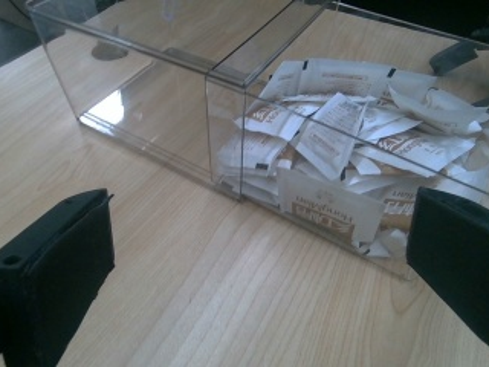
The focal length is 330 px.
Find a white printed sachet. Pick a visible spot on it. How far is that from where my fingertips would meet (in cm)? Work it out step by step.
Where the fingertips would meet: pixel (251, 205), depth ~ 11.4 cm
White printed sachet: pixel (346, 211), depth ~ 20.9 cm
Forward = object depth - fingertip depth = 20.9 - 11.4 = 9.5 cm
Right of the fingertips ~ 6.8 cm
Down from the fingertips ~ 1.0 cm
Total distance = sqrt(forward**2 + right**2 + down**2) = sqrt(9.5**2 + 6.8**2 + 1.0**2) = 11.7 cm
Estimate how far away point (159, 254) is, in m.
0.236
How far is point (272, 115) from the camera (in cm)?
24.5
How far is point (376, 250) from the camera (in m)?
0.221
